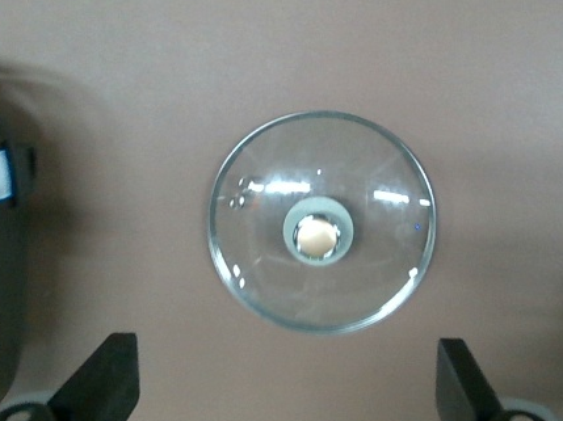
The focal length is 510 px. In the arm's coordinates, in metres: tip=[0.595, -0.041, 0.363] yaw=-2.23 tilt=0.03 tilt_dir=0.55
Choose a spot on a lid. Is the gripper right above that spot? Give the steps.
Lid: at (323, 214)
Where the gripper would land: (320, 209)
Gap right in the image ≈ 0.003 m
Gap up in the image ≈ -0.004 m
Image right, in the arm's axes = (cos(yaw), sin(yaw)) = (cos(-2.23), sin(-2.23)) = (-0.612, -0.790)
Image up, in the arm's axes = (-sin(yaw), cos(yaw)) = (0.790, -0.612)
Move = gap right * image right + gap up * image up = 0.003 * (-0.612, -0.790) + (-0.004) * (0.790, -0.612) = (-0.005, 0.000) m
Target = tip + move = (0.595, -0.041) + (-0.005, 0.000) = (0.590, -0.041) m
Length of the move = sqrt((-0.005)^2 + 0.000^2) = 0.005 m
Lined up (within 0.02 m)? 0.005 < 0.02, so yes
